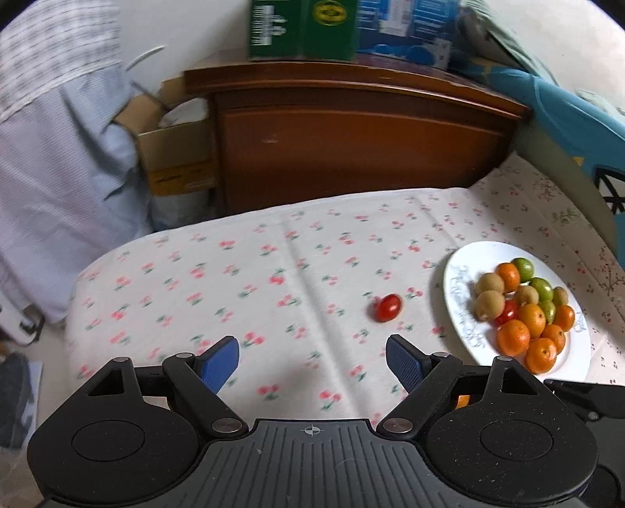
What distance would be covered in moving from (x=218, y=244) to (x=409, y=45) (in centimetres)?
51.2

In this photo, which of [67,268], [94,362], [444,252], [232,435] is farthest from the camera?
[67,268]

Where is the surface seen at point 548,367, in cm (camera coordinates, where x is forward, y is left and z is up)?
(18.7, -21.1, -8.8)

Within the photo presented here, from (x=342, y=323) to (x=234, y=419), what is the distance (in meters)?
0.184

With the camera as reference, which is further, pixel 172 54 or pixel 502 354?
pixel 172 54

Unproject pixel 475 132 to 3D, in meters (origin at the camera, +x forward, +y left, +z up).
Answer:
(0.352, -0.241, 0.204)

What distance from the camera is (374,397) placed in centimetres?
19.7

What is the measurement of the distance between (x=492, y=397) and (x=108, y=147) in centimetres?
51.9

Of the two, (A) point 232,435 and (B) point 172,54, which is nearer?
(A) point 232,435

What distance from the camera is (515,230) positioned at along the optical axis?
35.9 centimetres

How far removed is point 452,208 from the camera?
371 mm

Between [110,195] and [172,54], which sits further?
[172,54]

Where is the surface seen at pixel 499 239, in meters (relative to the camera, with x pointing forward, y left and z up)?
(0.341, -0.256, 0.041)

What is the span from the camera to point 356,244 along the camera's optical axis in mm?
304

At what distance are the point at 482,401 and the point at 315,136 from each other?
0.336 m

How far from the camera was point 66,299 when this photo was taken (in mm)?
393

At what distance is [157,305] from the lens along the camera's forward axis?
23.5cm

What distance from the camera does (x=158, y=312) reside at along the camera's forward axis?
0.230 m

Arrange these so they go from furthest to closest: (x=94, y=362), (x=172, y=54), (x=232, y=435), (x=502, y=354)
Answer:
(x=172, y=54)
(x=502, y=354)
(x=94, y=362)
(x=232, y=435)

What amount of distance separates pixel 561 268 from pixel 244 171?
0.456 metres

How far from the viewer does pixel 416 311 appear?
9.95 inches

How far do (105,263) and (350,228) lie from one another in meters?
0.275

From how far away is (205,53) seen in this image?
52.3 cm
